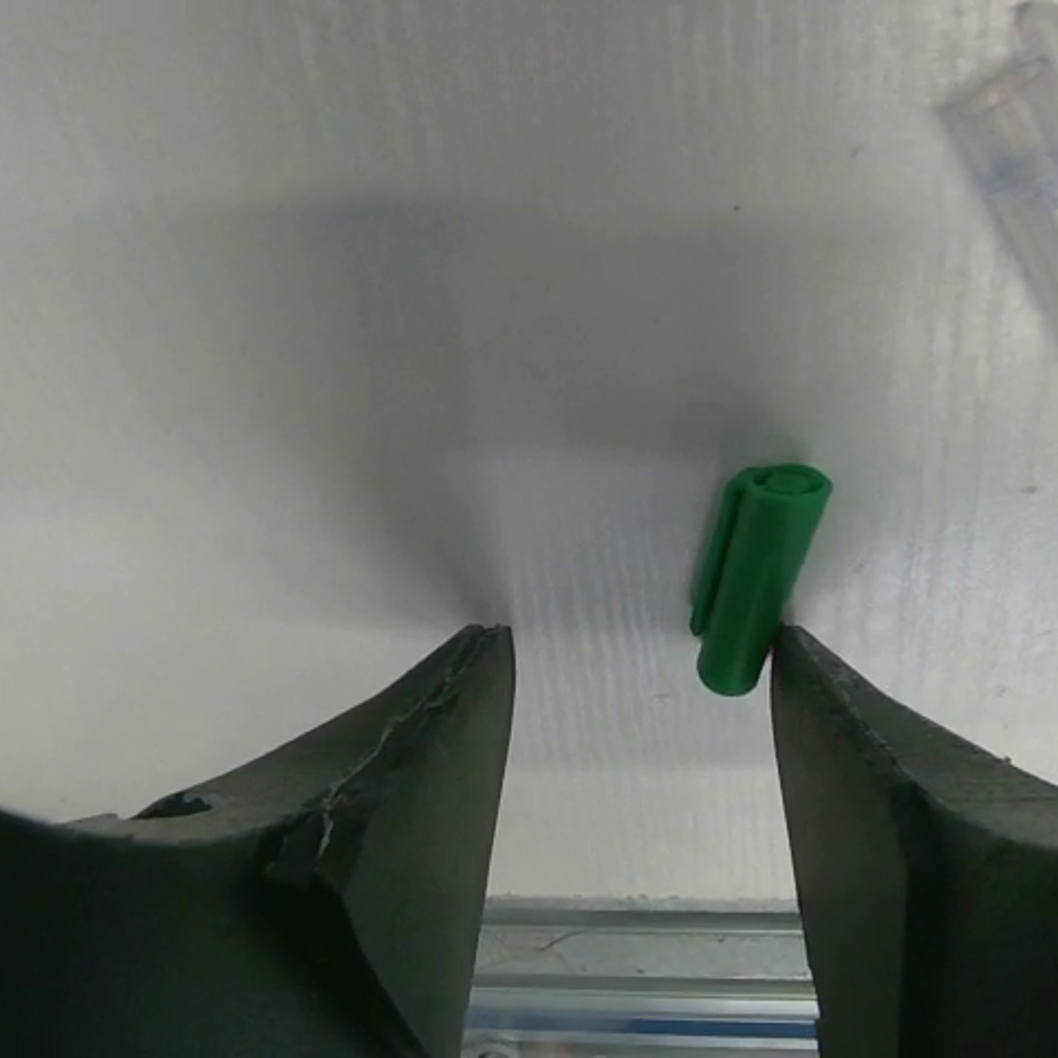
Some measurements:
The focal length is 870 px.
Does a leftward nudge carry the dark green pen cap seen at x=759, y=569 away from the centre or toward the centre of the image? Answer: toward the centre
Scanning this image left to right, as in English, would you reach the dark green pen cap seen at x=759, y=569 after or before the centre? Answer: after
